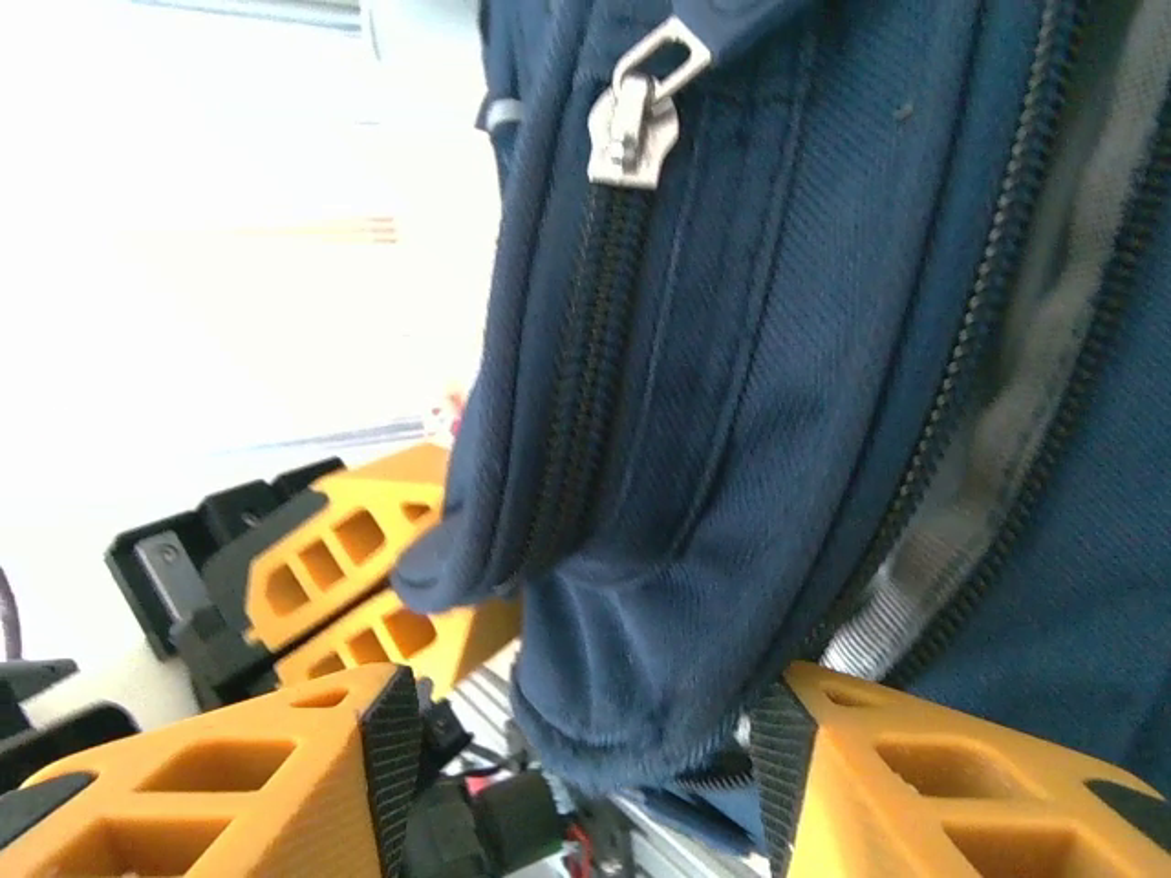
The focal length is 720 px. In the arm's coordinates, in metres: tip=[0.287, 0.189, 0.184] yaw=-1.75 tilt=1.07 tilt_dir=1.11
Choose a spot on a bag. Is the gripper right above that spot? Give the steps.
Bag: pixel (698, 458)
Where the gripper would land: (641, 677)
Gap right in the picture ≈ 0.005 m
Gap up in the picture ≈ 0.030 m
Picture right, in the arm's axes = (cos(yaw), sin(yaw)) = (cos(-1.75), sin(-1.75)) = (-0.178, -0.984)
Picture up, in the arm's axes = (-sin(yaw), cos(yaw)) = (0.984, -0.178)
Move = gap right × picture right + gap up × picture up = 0.005 × (-0.178, -0.984) + 0.030 × (0.984, -0.178) = (0.029, -0.010) m
Target = tip + move = (0.287, 0.189) + (0.029, -0.010) = (0.316, 0.179) m
Distance to move = √(0.029² + (-0.010)²) = 0.031 m
Lined up (within 0.02 m)? 0.031 ≥ 0.02, so no
